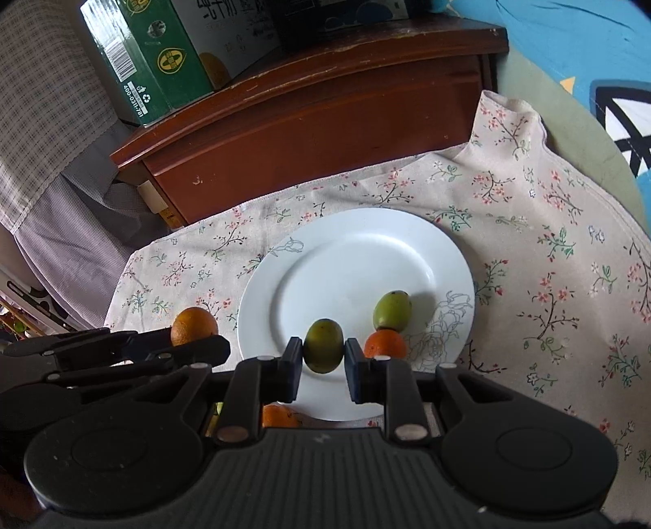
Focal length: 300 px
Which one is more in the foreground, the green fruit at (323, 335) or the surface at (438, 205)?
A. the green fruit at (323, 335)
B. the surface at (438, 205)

A

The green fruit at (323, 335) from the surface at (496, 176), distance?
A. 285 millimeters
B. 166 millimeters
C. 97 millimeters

A

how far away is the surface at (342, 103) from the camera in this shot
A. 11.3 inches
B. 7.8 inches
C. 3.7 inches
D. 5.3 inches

A

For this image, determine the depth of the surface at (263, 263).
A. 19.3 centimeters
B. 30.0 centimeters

B

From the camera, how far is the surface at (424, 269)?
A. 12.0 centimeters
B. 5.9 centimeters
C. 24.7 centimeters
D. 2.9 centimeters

C

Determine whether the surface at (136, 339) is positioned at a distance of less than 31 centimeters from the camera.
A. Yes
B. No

A

